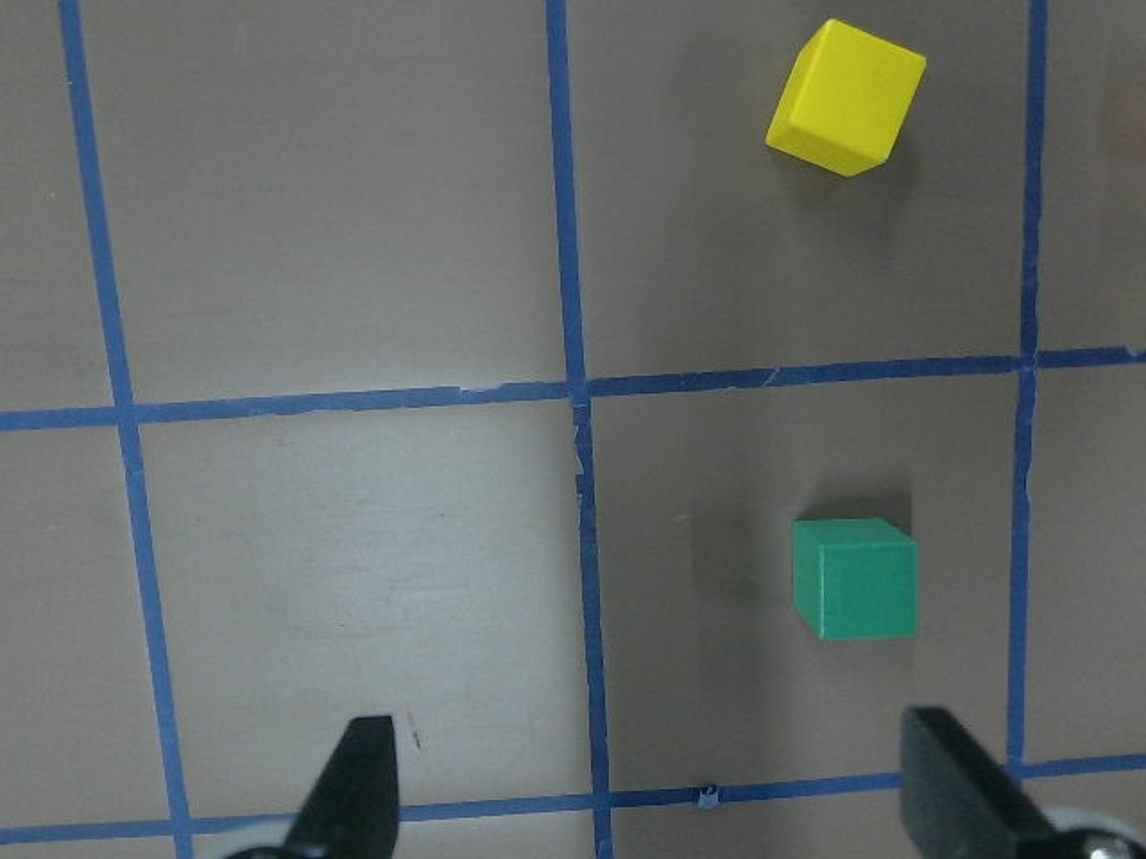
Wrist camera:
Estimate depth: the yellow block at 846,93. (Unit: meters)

0.377

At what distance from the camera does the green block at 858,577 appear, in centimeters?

41.0

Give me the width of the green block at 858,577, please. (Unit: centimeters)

6.2

